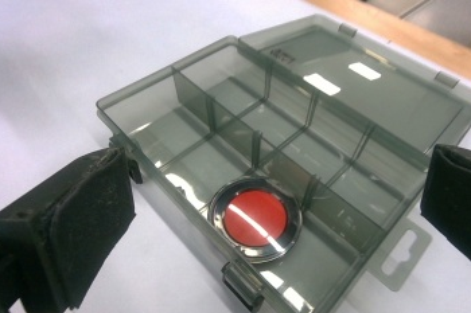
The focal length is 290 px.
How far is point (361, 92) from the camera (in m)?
0.282
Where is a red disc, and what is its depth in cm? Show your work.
Pixel: (255, 214)
Endpoints: (224, 218), (287, 218)
Apparent span = 287 − 224 = 63 px
Physical span ≈ 4.1 cm
Depth = focal length × physical span ÷ apparent span = 290 × 4.1 ÷ 63 = 18.9 cm
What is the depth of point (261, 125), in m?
0.253
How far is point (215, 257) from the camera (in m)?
0.183
